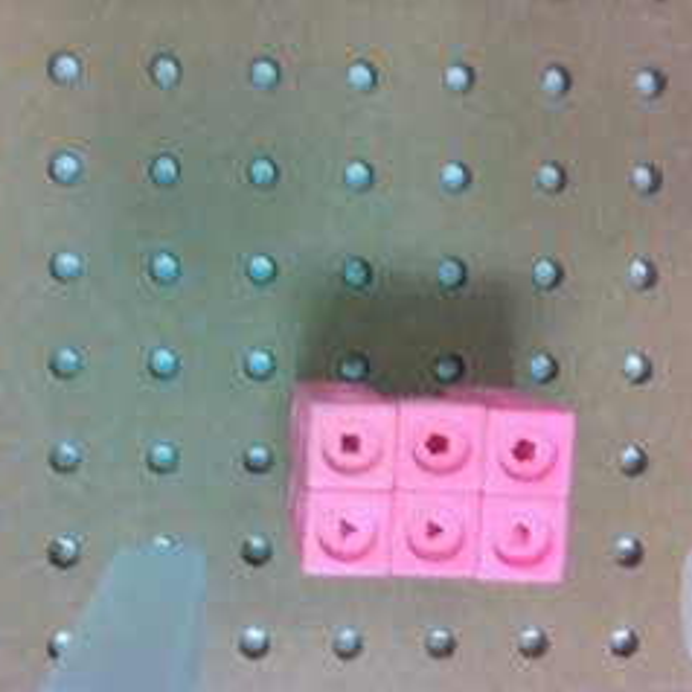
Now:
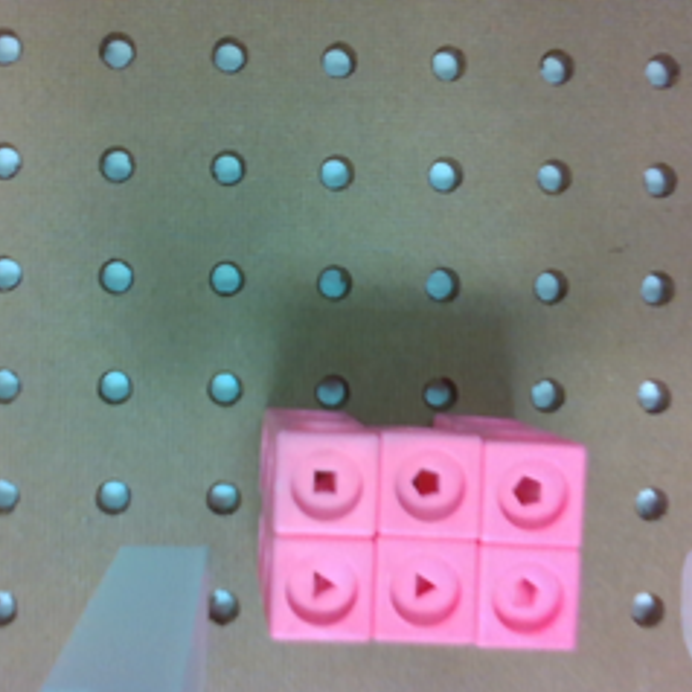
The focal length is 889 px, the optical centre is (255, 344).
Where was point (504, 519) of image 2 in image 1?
[503, 473]
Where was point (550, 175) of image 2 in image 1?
[550, 176]
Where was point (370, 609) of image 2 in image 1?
[388, 548]
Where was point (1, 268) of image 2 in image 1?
[63, 262]
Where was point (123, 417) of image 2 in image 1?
[170, 389]
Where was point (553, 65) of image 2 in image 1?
[553, 77]
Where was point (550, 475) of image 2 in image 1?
[544, 437]
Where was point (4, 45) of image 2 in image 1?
[64, 65]
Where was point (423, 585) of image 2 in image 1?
[433, 529]
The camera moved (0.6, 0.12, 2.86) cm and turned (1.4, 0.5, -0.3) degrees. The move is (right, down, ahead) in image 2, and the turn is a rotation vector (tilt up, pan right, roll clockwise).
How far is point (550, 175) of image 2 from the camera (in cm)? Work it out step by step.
In image 1: (550, 176)
Lens distortion: small
Corrected for the turn = (550, 176) rotated by (-1.4, -0.5, 0.3) degrees = (541, 200)
Shift in y = 200 - 175 = 25 px
Pixels from centre = 200 - 344 = -144 px
Depth = (focal length × move down - pixels from centre × move ahead) / shift = (889 × 0.12 - (-144) × 2.86) / 25 = (106.68 - (-411.84)) / 25 = 518.52 / 25 = 20.7 cm
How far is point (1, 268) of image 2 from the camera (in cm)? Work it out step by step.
In image 1: (63, 262)
Lens distortion: small
Corrected for the turn = (63, 262) rotated by (-1.4, -0.5, 0.3) degrees = (56, 283)
Shift in x = 56 - 1 = 55 px
Pixels from centre = 56 - 255 = -199 px
Depth = (focal length × move right - pixels from centre × move ahead) / shift = (889 × 0.6 - (-199) × 2.86) / 55 = (533.4 - (-569.14)) / 55 = 1102.54 / 55 = 20.0 cm
